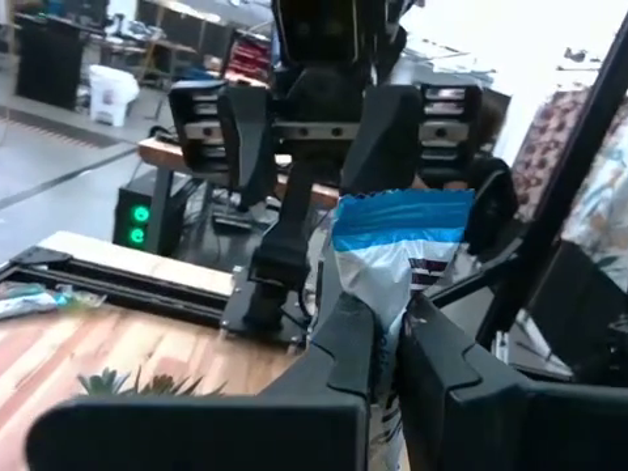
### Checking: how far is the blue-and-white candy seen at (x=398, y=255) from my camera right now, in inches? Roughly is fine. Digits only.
4

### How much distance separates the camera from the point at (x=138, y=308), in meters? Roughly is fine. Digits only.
0.66

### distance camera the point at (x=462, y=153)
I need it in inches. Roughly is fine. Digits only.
10

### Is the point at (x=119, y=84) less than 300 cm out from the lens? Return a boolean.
False

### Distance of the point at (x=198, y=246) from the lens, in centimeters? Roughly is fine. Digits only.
260

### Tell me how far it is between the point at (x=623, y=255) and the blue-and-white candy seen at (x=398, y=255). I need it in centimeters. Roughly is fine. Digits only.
277

